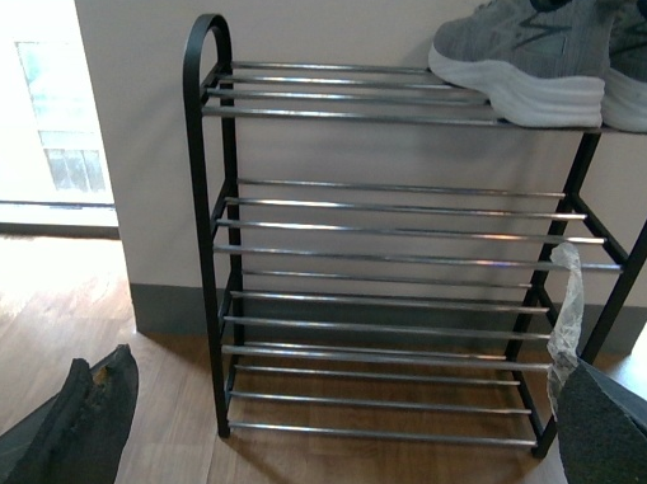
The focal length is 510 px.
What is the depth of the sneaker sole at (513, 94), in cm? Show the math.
Real span ≈ 3.9 cm
Endpoints: (509, 119), (518, 71)
Span in the image = √((518 - 509)² + (119 - 71)²) = 49 px
Depth = focal length · real span / span in the image = 510 · 3.9 / 49 = 40.6 cm
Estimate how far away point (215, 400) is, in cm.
69.3
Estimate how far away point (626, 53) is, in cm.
36.6
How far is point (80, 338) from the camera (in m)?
0.896
